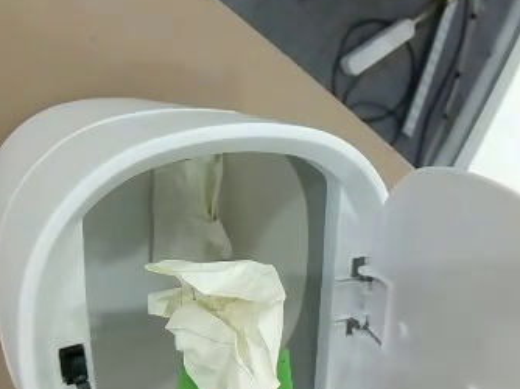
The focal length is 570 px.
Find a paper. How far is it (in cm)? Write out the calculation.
Pixel: (190, 232)
Edges: (153, 208), (217, 208)
Apparent size = 217 - 153 = 64 px
Actual size: about 3.3 cm
Distance from the camera = focal length * actual size / apparent size = 570 * 3.3 / 64 = 29.4 cm
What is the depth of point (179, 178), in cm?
27.7
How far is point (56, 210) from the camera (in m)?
0.13
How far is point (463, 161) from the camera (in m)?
0.43
